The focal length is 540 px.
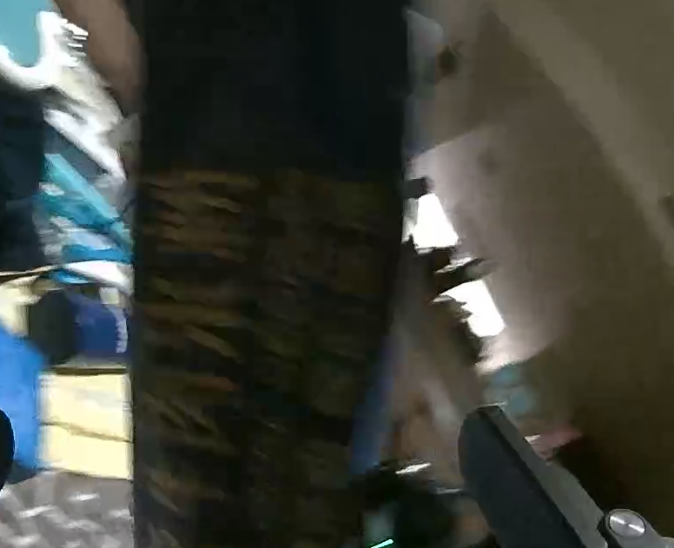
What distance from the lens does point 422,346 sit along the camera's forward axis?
2467 mm

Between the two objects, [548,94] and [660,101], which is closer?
[660,101]

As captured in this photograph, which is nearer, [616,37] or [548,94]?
[616,37]

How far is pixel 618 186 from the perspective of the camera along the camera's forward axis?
2.880 m

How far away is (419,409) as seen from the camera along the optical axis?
230.5 cm

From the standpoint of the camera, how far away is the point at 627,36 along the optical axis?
2.444m

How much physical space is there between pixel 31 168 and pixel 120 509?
21.5cm

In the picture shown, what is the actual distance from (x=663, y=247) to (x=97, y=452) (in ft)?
10.484

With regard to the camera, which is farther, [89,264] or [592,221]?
[592,221]

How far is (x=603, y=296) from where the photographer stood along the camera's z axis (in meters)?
3.208

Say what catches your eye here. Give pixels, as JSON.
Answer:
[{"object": "tall dark column", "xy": [265, 285]}]

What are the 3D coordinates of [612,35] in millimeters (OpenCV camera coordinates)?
(1614, -1290, 2528)

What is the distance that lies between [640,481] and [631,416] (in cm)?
54.1

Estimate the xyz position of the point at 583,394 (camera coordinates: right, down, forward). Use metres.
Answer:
(1.813, 0.862, 3.545)

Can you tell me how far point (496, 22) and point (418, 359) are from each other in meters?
2.292

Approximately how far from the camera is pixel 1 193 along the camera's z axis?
0.595 feet

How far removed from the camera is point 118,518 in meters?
0.285

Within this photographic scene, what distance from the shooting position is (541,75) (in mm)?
3062
